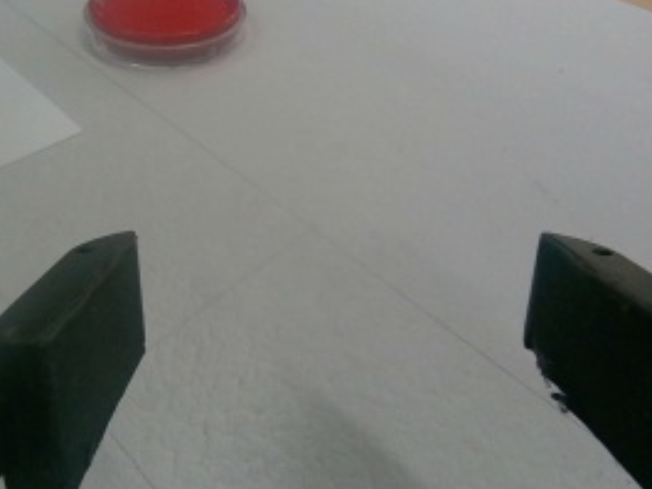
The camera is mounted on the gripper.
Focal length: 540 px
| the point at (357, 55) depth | 27.2 cm |
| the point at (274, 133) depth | 22.2 cm |
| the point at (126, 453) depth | 13.0 cm |
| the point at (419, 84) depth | 25.9 cm |
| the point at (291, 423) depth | 14.1 cm |
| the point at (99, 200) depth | 18.5 cm |
